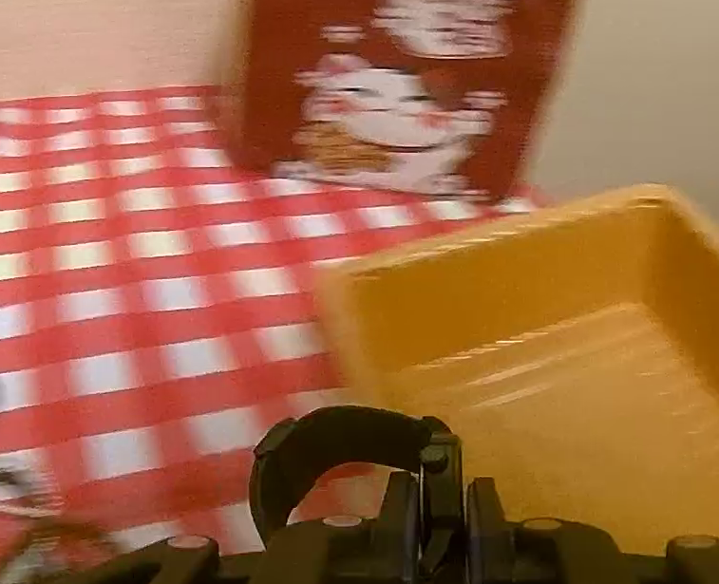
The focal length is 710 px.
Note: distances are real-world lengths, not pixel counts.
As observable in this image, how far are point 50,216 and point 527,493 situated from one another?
1.163ft

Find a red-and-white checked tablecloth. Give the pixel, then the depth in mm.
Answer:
(20, 286), 392 mm

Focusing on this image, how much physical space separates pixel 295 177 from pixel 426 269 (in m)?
0.204

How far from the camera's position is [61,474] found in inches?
11.65

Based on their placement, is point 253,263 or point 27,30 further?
point 27,30

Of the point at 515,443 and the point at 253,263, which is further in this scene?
the point at 253,263

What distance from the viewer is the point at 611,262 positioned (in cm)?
38.1

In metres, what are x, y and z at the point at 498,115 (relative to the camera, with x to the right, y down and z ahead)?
(0.100, -0.131, 0.503)

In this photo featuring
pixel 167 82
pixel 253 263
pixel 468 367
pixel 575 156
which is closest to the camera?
pixel 468 367

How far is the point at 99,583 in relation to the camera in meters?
0.082

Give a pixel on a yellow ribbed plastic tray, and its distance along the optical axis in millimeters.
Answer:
(608, 369), 363 millimeters

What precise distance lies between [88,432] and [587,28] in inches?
28.34

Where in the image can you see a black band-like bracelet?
[320,444]

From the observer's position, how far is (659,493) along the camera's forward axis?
0.996ft

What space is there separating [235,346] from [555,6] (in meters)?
0.313

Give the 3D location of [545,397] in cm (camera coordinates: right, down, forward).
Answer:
(9.6, 5.5, 35.6)

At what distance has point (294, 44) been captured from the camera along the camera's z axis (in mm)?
478

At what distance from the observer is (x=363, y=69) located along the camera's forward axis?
1.600 feet

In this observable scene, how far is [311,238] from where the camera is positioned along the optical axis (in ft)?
1.546

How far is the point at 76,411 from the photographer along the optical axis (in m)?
0.327
